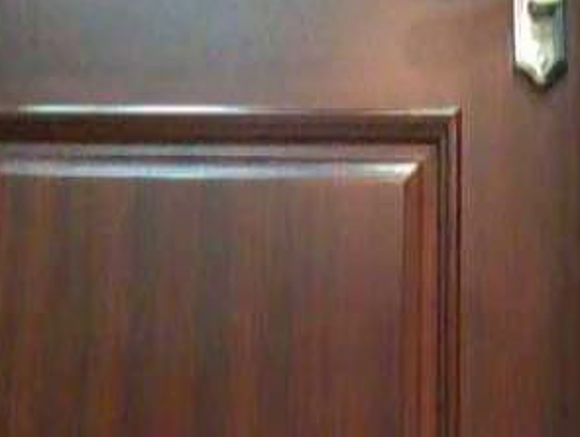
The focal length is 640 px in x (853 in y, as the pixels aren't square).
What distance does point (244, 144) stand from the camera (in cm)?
57.8

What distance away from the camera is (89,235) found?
586 millimetres

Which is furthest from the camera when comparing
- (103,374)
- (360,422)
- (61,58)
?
(61,58)

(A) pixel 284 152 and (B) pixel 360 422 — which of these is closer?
(B) pixel 360 422

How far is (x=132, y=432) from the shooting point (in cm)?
55.5

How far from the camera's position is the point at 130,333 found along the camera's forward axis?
56.7 centimetres

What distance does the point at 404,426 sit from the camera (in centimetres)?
52.2

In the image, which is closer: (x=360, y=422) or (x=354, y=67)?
(x=360, y=422)

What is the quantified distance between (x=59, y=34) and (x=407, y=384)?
15.37 inches

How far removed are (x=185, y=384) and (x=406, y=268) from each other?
202 millimetres

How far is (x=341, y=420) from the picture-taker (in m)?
0.530

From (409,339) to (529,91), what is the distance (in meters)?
0.195

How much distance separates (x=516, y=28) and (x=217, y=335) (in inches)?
12.95

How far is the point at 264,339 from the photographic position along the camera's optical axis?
1.804ft

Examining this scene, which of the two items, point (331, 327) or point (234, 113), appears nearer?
point (331, 327)

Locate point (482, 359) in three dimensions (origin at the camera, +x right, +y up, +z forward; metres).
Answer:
(0.163, -0.088, 0.519)

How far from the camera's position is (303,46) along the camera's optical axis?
0.584 m

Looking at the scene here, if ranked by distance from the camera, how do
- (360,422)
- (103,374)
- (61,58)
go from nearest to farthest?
(360,422) → (103,374) → (61,58)

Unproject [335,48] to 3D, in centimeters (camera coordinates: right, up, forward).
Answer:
(4.2, 11.4, 58.0)

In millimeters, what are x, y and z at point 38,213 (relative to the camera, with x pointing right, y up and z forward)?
(-218, 2, 595)

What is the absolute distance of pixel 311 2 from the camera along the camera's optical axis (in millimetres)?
590

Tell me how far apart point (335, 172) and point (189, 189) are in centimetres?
12.8

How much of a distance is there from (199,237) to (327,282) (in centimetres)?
11.6
